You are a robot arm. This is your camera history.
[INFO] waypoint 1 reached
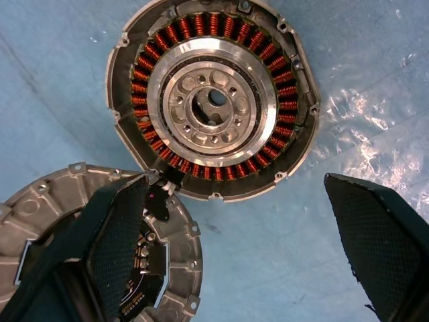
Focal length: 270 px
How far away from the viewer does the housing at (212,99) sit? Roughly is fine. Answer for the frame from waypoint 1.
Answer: approx. 130 mm
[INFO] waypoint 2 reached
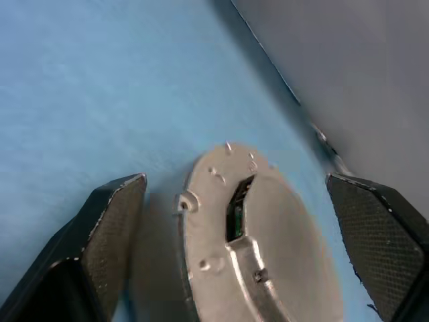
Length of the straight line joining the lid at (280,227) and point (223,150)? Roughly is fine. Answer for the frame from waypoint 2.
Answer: approx. 37 mm
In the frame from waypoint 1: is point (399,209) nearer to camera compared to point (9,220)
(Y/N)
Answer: Y
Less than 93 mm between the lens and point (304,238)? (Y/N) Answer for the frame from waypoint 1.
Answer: N
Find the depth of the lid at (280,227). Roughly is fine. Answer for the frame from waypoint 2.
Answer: approx. 95 mm
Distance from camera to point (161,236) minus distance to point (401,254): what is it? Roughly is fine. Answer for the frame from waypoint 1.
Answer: approx. 66 mm
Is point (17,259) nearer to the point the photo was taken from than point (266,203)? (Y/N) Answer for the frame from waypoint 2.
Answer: Y
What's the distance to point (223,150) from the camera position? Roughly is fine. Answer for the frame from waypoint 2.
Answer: approx. 106 mm
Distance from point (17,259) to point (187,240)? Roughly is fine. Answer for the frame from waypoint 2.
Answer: approx. 46 mm
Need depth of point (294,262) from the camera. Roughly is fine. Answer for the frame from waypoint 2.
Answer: approx. 89 mm
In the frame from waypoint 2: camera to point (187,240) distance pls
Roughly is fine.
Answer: approx. 71 mm
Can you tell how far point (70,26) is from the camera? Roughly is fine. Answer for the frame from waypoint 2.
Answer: approx. 127 mm
